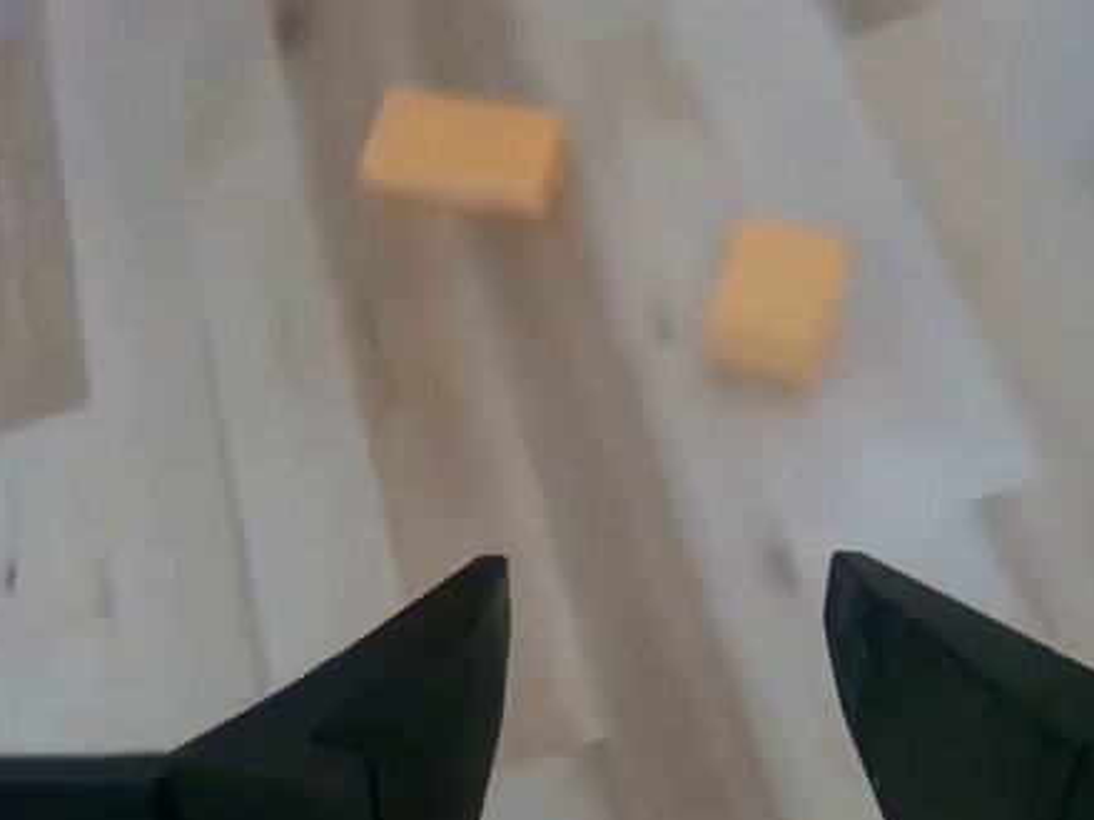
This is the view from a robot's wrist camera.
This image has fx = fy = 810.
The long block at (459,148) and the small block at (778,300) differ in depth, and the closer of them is the small block.
